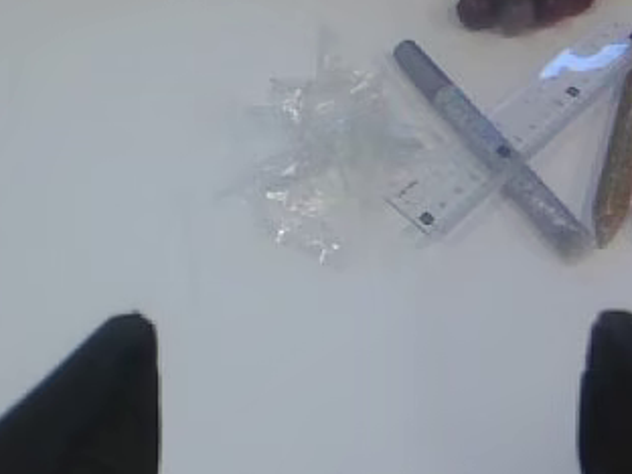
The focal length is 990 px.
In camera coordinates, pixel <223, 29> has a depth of 47.4 centimeters.
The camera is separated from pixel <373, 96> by 45.3 centimeters.
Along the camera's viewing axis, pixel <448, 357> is 38.5 centimeters out.
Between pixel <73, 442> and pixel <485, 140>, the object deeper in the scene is pixel <485, 140>.
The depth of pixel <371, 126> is 44.4 centimeters.
